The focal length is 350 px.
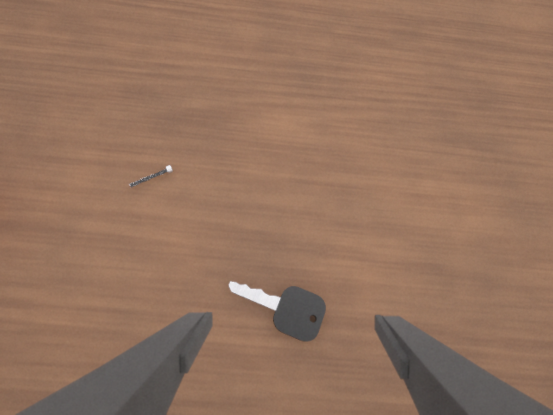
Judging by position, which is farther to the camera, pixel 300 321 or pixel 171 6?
pixel 171 6

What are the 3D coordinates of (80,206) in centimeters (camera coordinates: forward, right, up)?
(20.6, -11.6, 0.1)

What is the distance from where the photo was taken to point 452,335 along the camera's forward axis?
0.647ft

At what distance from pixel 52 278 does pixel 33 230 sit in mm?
32

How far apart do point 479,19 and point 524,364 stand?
10.69 inches

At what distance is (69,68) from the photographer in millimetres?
241

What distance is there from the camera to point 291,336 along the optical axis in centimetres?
18.9

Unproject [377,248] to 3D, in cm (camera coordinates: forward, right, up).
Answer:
(21.2, 6.2, -2.5)

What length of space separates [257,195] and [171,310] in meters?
0.084

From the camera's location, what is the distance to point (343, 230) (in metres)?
0.215

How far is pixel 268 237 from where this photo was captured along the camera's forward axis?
0.685ft

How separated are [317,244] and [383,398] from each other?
0.290ft

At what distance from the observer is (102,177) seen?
214 mm

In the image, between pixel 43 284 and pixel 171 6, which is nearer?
pixel 43 284

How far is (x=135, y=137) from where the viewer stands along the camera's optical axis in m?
0.226

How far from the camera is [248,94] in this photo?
0.246m

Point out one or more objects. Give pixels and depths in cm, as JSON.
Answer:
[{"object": "key", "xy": [289, 309], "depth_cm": 19.1}, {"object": "bolt", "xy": [151, 176], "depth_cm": 21.3}]
